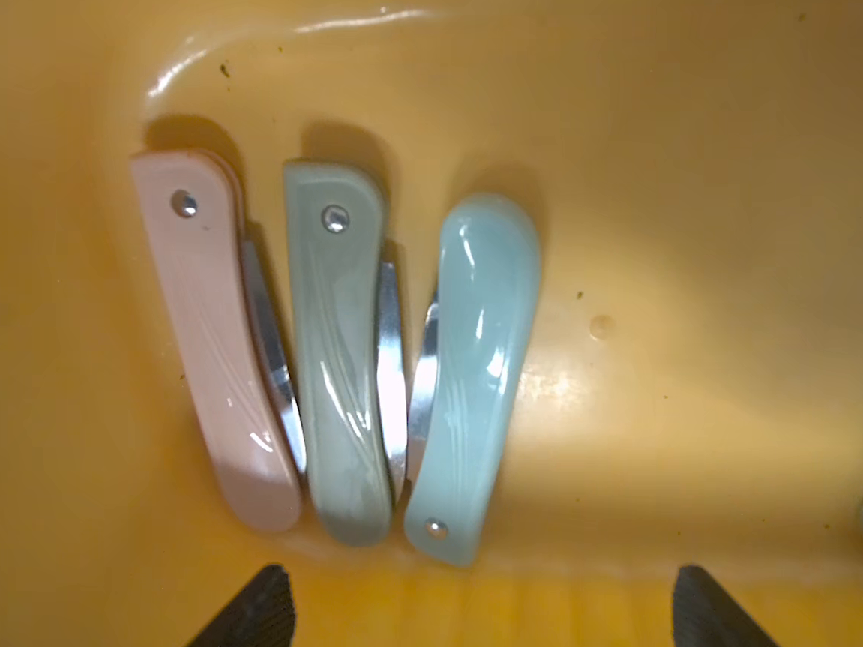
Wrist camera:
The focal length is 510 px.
Lining the jaws up with the pale blue folding fruit knife at (486, 297) requires a translation of 0.2 cm right and 3.9 cm up.
The approach-axis offset between the TCP and the pale blue folding fruit knife at (486, 297) is 4.1 cm.
